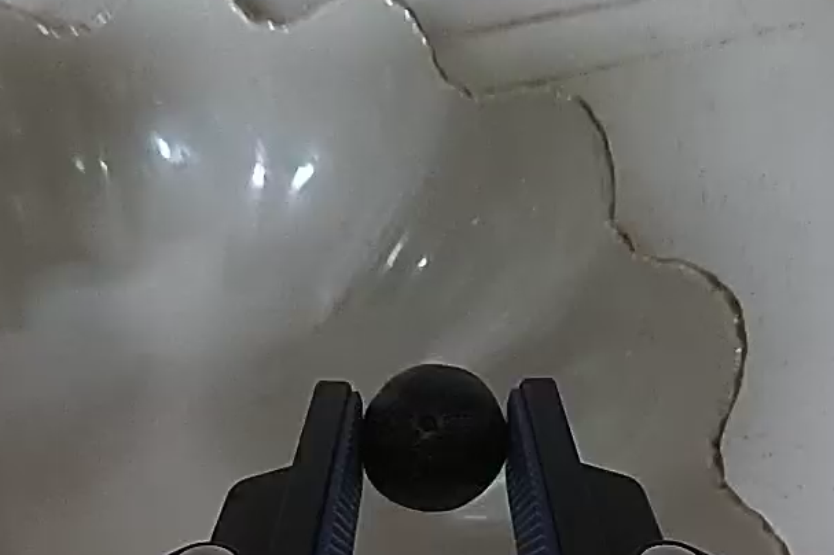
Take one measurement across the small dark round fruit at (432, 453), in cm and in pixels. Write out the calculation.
Actual span: about 2.2 cm
Edges: (424, 511), (445, 364)
Span in pixels = sqrt((445 - 424)^2 + (511 - 364)^2) = 148 px
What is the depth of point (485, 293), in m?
0.217
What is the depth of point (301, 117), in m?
0.234
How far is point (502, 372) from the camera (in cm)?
21.2
